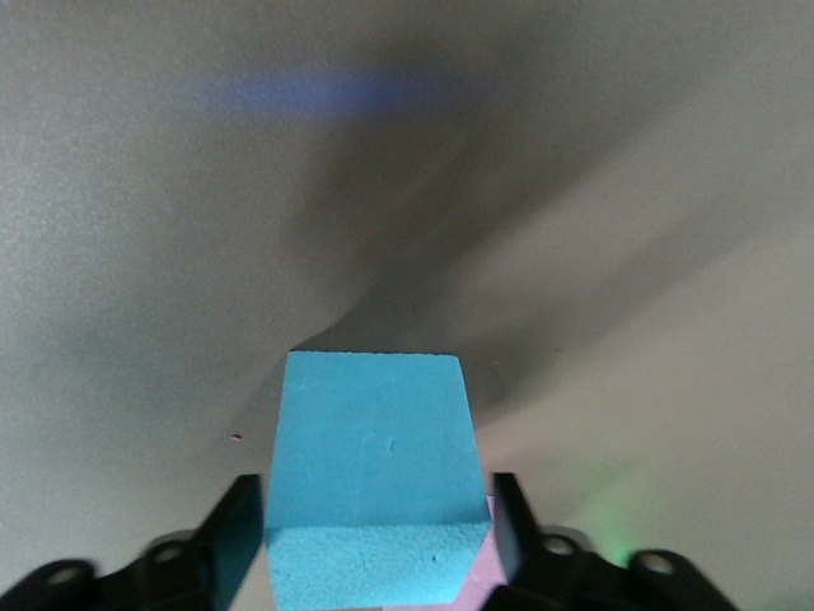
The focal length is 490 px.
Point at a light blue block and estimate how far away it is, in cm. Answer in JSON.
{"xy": [377, 514], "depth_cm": 12.3}
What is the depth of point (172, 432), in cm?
18.7
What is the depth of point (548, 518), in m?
0.27
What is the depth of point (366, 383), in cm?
15.7
